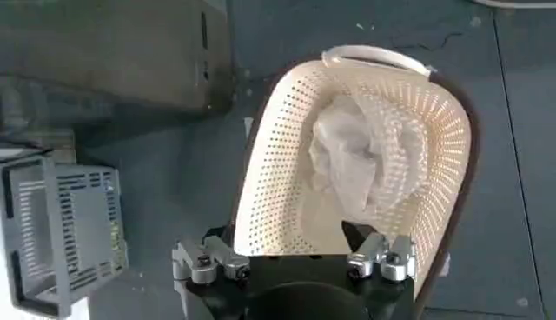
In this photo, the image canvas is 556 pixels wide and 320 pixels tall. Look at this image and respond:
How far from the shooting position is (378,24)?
539 millimetres

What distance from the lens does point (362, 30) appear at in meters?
0.552

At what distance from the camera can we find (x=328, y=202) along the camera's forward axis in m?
0.531

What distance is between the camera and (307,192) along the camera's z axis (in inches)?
21.43
